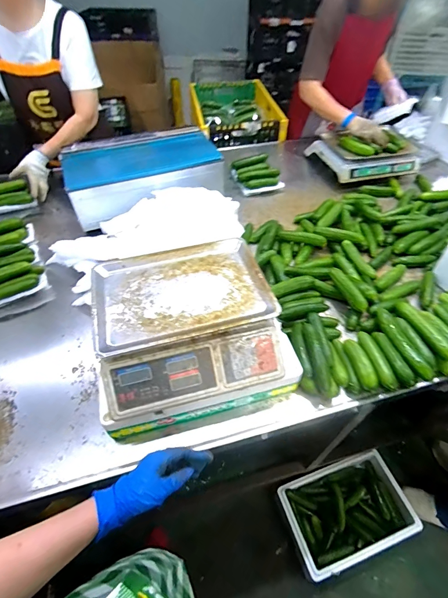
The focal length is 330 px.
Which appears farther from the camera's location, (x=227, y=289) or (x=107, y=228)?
(x=107, y=228)

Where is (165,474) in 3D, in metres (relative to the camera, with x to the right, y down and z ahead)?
(-0.083, 0.249, 0.462)

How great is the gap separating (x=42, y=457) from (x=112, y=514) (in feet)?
0.936

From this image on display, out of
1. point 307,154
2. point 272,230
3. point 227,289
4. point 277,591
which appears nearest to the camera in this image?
point 227,289

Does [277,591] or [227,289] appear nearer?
[227,289]

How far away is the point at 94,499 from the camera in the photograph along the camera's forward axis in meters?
0.438

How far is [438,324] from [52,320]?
3.342 feet

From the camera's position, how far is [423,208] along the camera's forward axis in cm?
116.2

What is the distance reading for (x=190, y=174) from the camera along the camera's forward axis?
3.642 ft

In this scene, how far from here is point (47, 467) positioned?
0.606m

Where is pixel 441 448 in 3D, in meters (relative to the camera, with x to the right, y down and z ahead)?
(0.947, 0.651, 1.419)

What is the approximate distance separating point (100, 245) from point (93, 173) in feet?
0.859

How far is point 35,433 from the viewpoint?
0.650 meters

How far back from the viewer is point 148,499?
0.435 metres

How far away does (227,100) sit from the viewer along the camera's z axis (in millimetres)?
2227

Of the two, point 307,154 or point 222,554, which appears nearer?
point 222,554

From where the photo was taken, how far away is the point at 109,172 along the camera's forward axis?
3.618 ft

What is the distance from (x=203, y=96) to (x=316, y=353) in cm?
192.8

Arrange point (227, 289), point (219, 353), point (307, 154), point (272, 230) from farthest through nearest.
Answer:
point (307, 154)
point (272, 230)
point (227, 289)
point (219, 353)

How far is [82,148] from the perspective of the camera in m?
1.113

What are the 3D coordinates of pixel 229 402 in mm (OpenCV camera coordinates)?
(11, 209, 658)

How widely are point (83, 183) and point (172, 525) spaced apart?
121.7 centimetres

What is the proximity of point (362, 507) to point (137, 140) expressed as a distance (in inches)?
63.47
